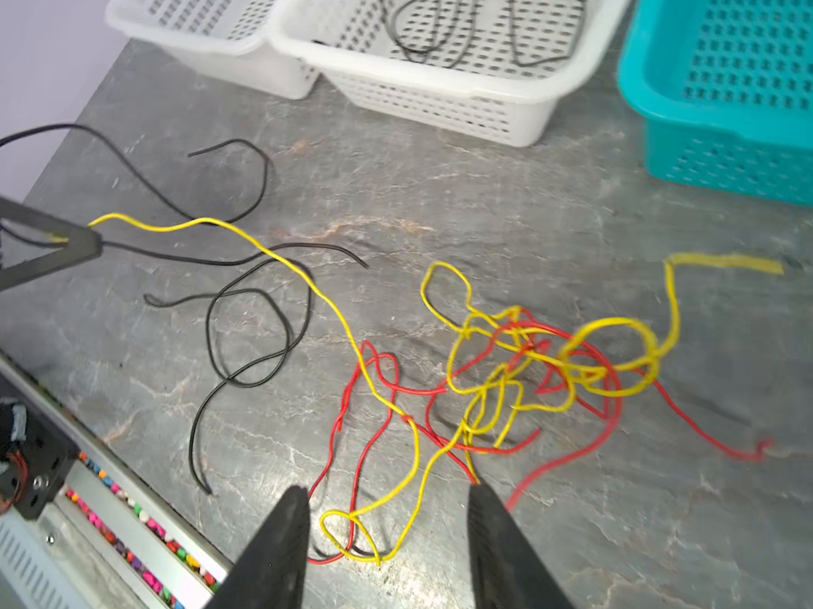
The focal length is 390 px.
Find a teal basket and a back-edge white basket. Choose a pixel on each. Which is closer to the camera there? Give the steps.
Teal basket: pixel (780, 61), depth ≈ 29.6 cm
Back-edge white basket: pixel (337, 8), depth ≈ 36.7 cm
Comparison: 29.6 < 36.7
Closer to the camera: teal basket
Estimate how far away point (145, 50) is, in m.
0.588
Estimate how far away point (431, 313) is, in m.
0.320
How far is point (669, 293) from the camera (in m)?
0.272
